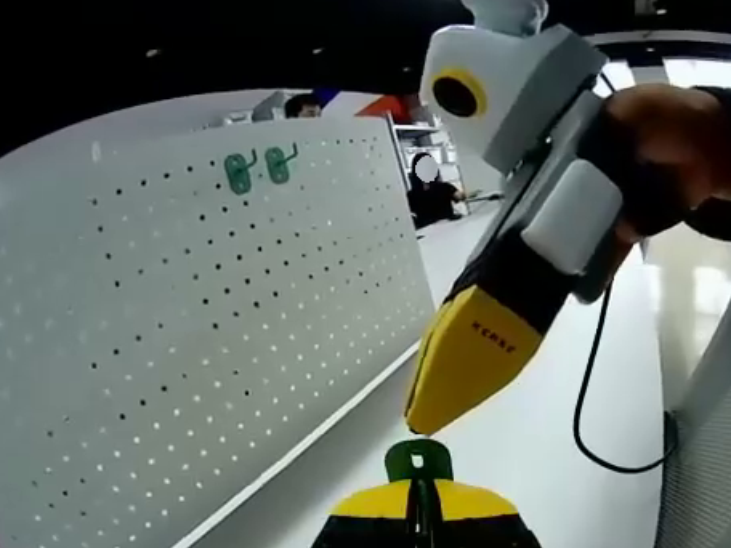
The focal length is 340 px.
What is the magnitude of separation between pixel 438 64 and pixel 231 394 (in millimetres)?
327

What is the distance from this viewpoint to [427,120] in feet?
14.473

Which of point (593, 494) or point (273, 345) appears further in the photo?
point (273, 345)

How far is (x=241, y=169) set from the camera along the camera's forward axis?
0.337m

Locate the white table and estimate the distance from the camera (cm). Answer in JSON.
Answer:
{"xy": [544, 467], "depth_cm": 22.7}

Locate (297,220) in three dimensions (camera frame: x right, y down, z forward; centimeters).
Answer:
(-8.0, -6.3, 38.8)

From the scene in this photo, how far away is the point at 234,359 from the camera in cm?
32.0

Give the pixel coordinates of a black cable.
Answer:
(581, 396)

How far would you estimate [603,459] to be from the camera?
20.3cm

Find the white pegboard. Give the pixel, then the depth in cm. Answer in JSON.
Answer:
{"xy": [175, 354], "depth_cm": 27.6}

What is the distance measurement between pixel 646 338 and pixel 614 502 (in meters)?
0.269

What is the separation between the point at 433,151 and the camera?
170.86 inches

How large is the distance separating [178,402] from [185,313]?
0.277 ft

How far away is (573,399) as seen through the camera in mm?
291

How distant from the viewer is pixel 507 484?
0.738 ft

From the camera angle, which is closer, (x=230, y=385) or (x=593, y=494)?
(x=593, y=494)

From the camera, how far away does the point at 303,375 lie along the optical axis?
37.8cm

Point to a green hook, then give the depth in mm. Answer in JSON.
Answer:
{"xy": [420, 462], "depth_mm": 107}

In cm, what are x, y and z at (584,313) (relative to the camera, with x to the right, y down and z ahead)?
(34.6, 5.4, 45.7)

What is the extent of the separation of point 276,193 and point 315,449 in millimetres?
297

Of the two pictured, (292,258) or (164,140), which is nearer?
(164,140)
